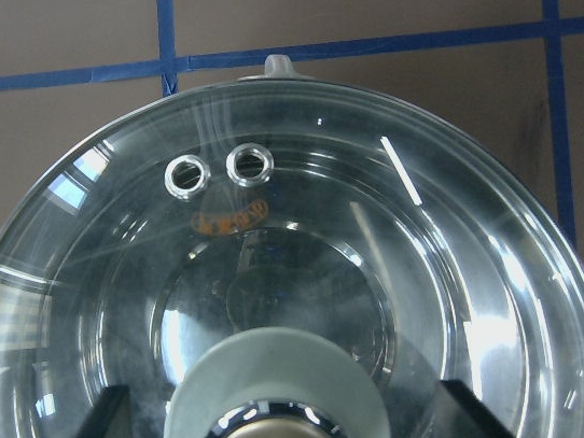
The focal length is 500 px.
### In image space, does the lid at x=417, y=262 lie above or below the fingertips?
above

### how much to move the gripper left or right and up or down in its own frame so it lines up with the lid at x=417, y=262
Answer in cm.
right: 7.3 centimetres, up: 2.5 centimetres

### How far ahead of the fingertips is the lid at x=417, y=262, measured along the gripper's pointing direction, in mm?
~86 millimetres

